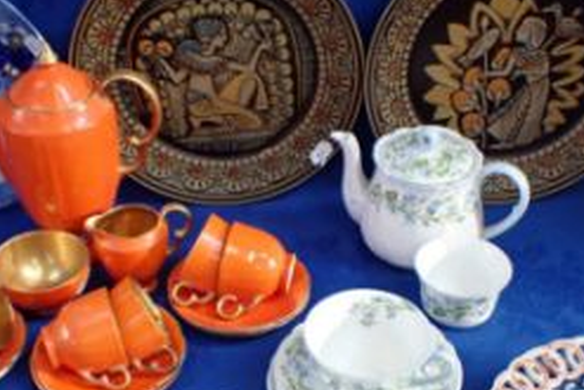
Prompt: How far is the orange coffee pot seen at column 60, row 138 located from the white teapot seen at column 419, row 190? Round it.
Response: I'd say 0.33 m.

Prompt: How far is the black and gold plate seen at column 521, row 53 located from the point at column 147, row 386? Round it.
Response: I'd say 0.50 m.

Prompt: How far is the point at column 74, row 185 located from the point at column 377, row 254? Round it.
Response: I'd say 0.30 m.

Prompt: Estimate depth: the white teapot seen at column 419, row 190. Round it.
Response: About 1.06 m from the camera.

